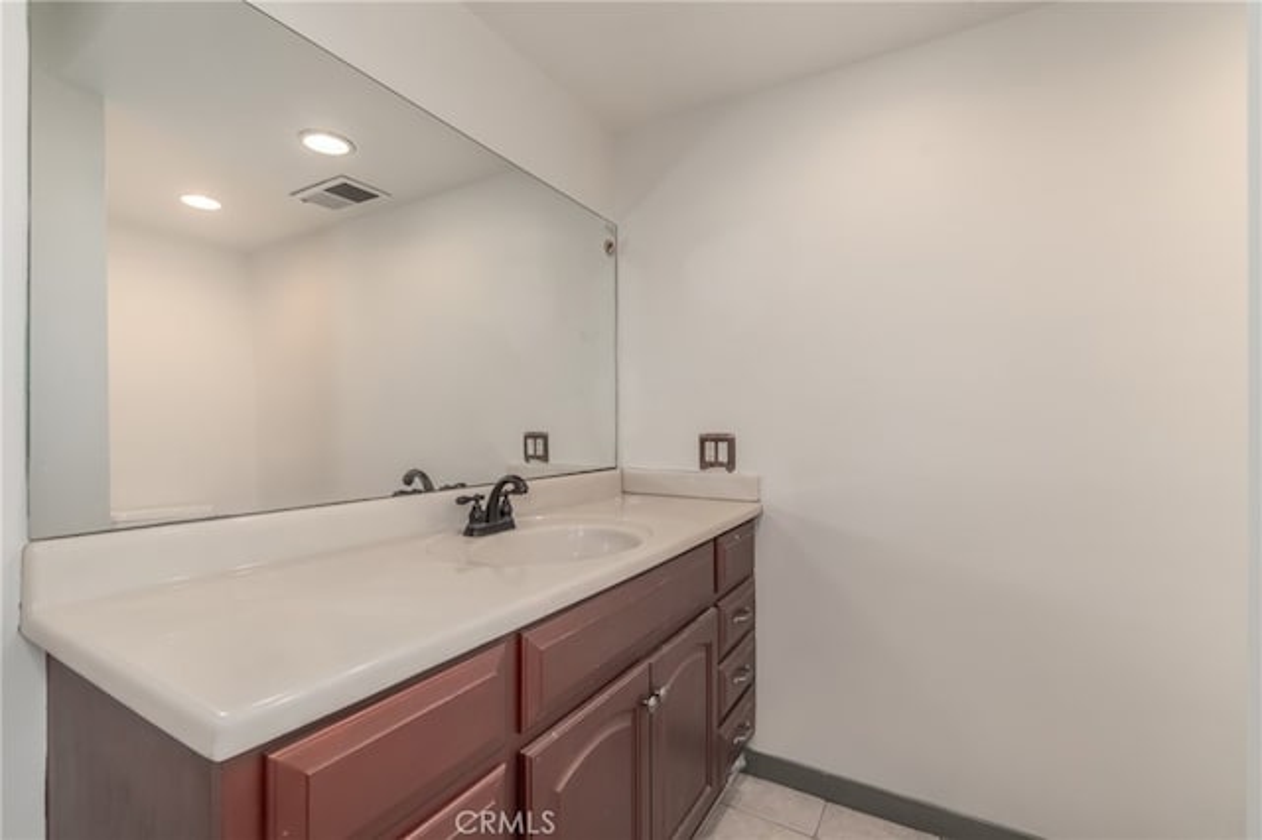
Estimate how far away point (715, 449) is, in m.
1.777
